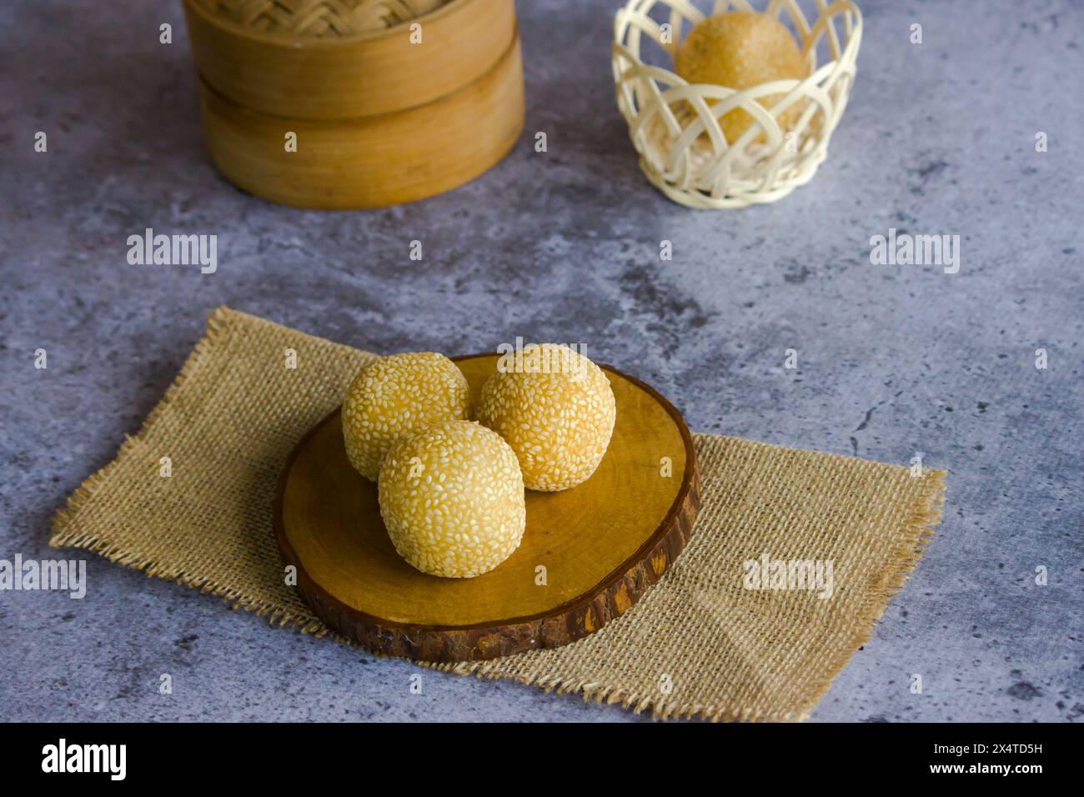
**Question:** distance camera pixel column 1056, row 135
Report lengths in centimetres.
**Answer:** about 87.7 cm

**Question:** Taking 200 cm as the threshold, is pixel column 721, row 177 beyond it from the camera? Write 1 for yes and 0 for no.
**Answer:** 0

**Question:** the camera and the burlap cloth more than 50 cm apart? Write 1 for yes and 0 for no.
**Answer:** 1

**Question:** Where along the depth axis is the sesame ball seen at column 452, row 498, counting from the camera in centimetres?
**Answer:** about 60.8 cm

